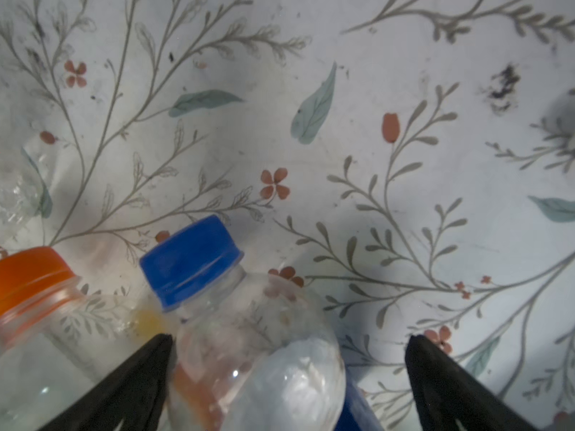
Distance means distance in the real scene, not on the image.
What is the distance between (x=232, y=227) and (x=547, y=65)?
0.14 metres

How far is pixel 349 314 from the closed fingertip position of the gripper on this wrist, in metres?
0.04

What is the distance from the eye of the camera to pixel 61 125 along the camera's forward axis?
0.383ft

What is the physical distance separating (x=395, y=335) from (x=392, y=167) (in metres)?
0.08

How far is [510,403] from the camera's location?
118mm

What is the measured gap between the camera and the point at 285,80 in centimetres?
10.1

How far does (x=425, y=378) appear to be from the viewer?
8.6 cm

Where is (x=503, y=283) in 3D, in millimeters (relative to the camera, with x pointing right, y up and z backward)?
(96, -28, -107)

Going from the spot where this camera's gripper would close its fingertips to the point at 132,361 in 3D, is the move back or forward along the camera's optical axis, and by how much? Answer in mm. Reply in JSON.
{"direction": "back", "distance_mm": 19}

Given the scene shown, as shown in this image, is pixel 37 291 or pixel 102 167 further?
pixel 102 167

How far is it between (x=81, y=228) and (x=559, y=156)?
219 mm

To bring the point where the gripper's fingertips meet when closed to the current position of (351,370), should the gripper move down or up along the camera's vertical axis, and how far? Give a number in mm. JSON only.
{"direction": "down", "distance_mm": 26}

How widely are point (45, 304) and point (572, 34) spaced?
0.736ft

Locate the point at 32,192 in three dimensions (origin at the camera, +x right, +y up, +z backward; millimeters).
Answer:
(-131, 11, -126)

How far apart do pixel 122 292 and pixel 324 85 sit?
0.14m

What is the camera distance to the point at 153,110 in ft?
0.36

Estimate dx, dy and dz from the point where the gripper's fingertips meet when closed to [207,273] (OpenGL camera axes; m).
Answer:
(-0.030, 0.028, 0.004)

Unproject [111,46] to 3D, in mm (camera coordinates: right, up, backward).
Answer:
(-78, 70, -106)

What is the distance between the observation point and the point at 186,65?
0.10 meters

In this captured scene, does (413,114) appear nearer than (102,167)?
Yes

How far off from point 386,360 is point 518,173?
98 mm

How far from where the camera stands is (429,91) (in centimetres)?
9.5

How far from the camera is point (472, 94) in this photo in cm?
9.3

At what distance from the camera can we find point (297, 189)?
0.359 feet
